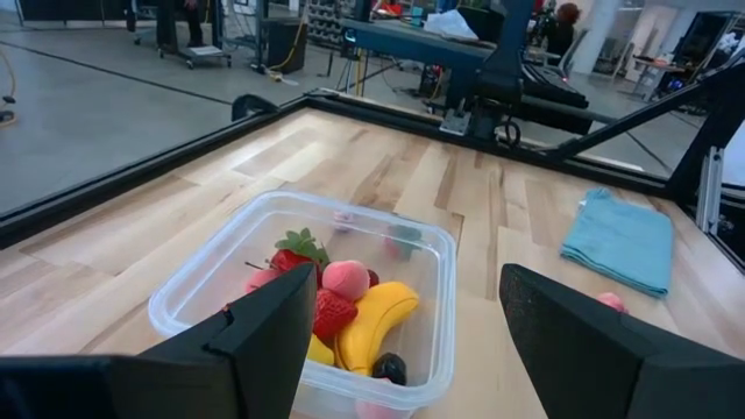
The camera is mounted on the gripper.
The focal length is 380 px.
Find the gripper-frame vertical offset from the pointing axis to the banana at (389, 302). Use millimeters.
down 117 millimeters
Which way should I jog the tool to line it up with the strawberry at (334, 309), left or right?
left
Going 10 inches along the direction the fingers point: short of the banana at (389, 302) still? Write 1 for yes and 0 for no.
0
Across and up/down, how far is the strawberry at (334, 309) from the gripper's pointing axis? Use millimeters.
left 42 millimeters and down 110 millimeters
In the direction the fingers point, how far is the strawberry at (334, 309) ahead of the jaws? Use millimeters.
148 millimeters
